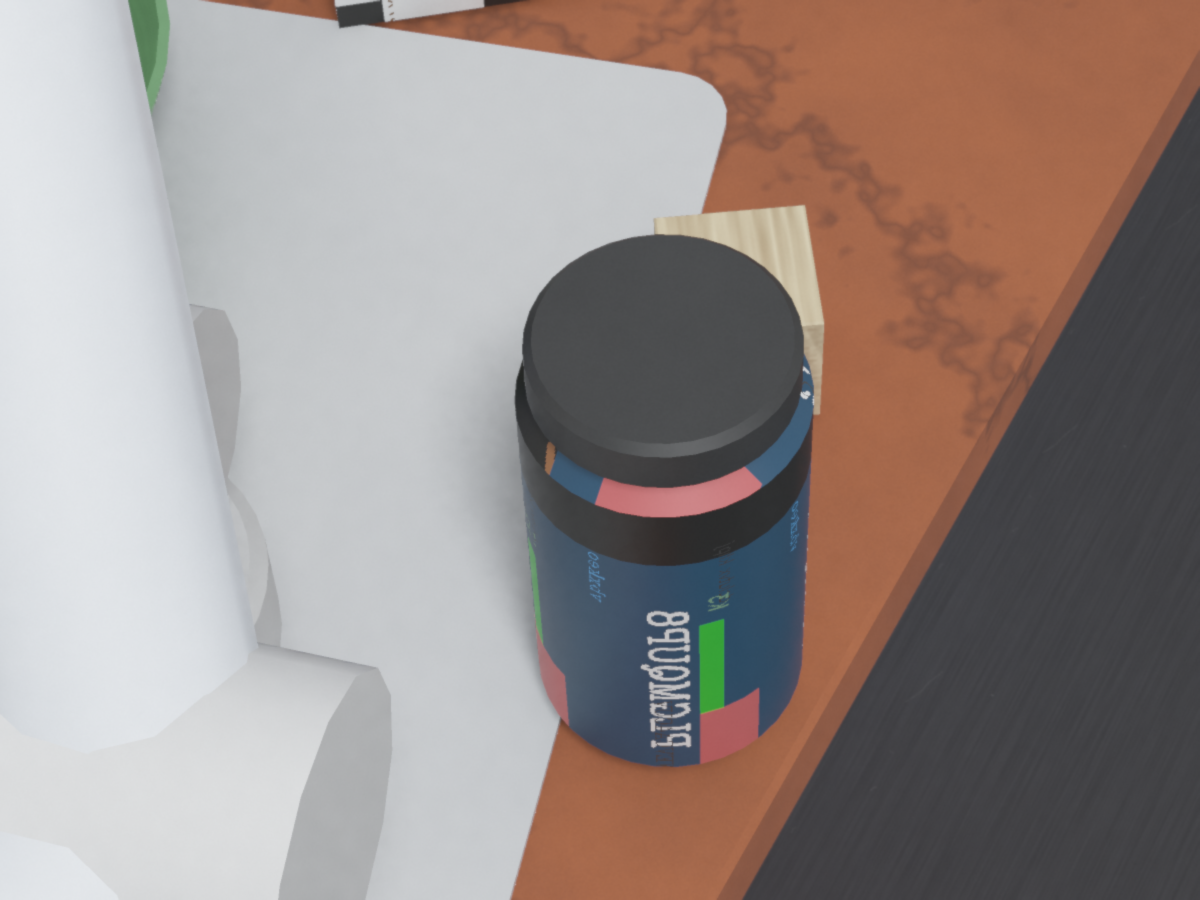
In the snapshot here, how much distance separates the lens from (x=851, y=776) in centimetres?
161.1

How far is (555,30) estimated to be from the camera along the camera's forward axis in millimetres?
853

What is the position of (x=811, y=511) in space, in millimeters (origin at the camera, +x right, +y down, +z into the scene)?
(54, 16, 751)

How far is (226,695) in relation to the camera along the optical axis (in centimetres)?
48.9

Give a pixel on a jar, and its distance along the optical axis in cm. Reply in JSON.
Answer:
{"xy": [666, 496], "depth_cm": 61.2}

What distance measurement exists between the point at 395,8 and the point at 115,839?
41.7 centimetres

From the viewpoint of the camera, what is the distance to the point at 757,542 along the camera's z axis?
0.632 meters

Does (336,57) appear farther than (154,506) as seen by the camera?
Yes

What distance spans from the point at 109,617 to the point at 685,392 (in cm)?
16.7

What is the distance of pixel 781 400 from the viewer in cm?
60.7

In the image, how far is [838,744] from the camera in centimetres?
162.3

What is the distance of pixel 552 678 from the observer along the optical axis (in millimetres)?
698

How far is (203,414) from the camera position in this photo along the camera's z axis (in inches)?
19.37

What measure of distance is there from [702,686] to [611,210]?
0.608ft

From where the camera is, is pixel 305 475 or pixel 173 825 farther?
pixel 305 475

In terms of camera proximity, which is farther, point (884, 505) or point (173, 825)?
point (884, 505)

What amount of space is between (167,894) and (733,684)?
22.1 cm

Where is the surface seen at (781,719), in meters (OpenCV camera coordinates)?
(0.045, 0.066, 0.715)
